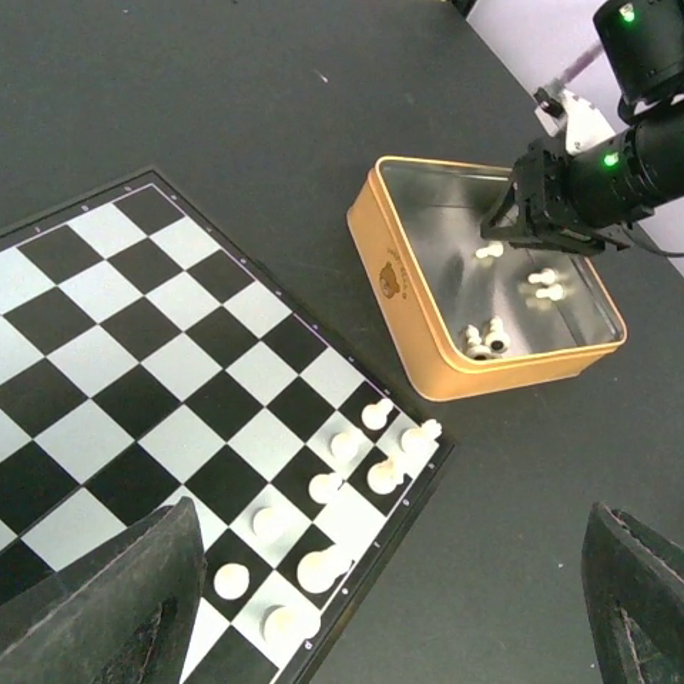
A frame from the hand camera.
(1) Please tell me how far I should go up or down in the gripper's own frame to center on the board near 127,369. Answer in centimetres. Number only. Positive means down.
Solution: 6.9
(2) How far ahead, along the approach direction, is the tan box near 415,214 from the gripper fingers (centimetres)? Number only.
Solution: 42.0
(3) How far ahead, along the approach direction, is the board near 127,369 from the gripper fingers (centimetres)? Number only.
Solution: 18.9
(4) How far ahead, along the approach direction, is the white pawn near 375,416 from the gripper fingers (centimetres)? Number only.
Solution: 21.8
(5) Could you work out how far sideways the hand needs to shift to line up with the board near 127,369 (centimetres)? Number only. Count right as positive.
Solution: -14.5
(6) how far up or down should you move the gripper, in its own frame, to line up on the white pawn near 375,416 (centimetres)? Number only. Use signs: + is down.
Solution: 11.6
